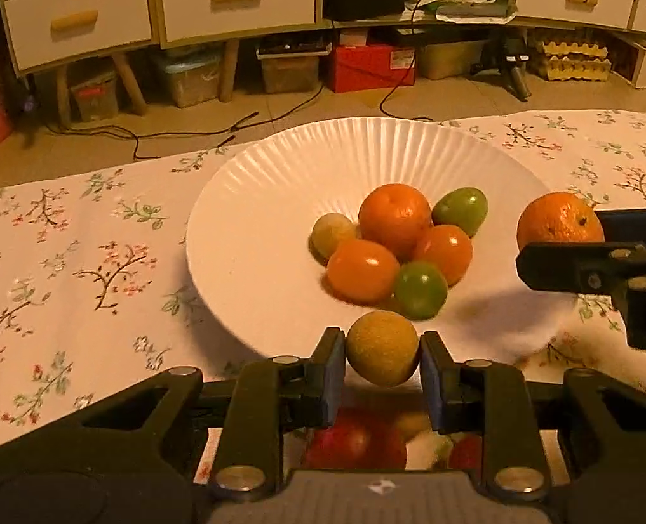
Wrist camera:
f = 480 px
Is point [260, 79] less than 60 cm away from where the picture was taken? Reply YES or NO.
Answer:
NO.
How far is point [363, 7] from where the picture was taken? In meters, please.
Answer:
1.002 m.
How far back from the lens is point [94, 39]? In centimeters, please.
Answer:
91.2 cm.
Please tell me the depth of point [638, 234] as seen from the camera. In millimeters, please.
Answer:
159 mm.
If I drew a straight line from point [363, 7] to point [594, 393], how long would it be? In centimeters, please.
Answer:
111.7 cm.
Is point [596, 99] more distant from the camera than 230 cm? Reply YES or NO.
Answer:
NO.
